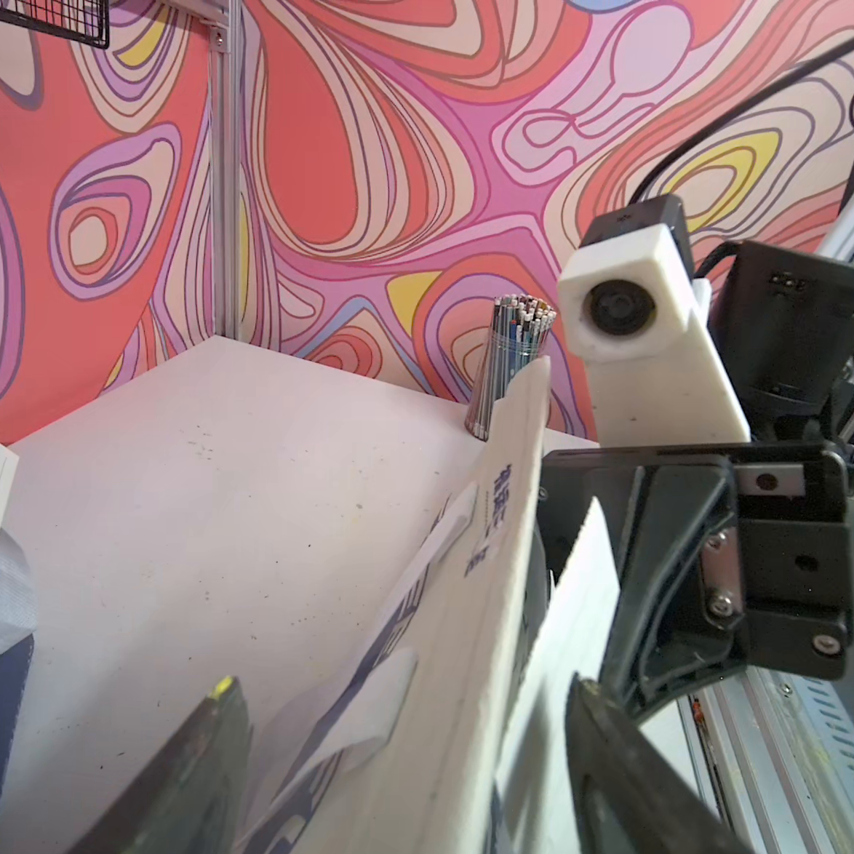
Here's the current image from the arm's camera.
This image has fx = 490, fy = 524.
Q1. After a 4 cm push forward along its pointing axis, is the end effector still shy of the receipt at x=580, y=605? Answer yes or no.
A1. No.

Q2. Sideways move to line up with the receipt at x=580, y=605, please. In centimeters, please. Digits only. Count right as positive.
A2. 4.4

